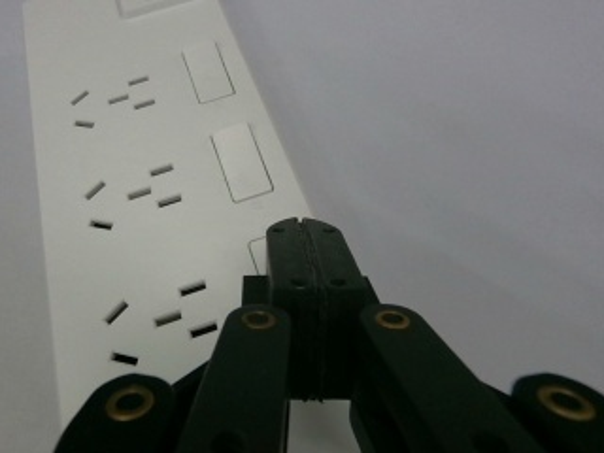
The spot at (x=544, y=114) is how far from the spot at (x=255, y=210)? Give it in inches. 5.1 in
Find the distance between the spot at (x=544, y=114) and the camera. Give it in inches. 6.9 in
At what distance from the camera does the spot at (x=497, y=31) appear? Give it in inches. 7.8 in
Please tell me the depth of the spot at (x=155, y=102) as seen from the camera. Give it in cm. 14.7 cm
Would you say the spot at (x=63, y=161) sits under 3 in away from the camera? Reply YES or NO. NO
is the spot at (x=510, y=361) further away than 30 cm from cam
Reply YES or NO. NO
